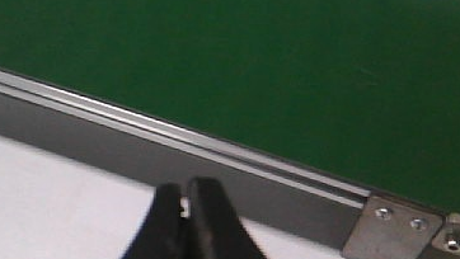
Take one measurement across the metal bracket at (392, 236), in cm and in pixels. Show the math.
Actual span ≈ 3.3 cm
Edge pixels: (356, 223), (424, 247)
Span in the image = √((424 - 356)² + (247 - 223)²) = 72 px
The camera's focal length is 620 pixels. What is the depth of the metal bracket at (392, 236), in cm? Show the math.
Depth = focal length · actual span / span in the image = 620 · 3.3 / 72 = 28.4 cm
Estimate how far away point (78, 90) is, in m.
0.32
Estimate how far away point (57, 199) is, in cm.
35.5
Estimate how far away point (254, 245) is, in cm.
9.0
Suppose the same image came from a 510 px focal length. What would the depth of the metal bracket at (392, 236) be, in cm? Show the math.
Depth = focal length · actual span / span in the image = 510 · 3.3 / 72 = 23.4 cm
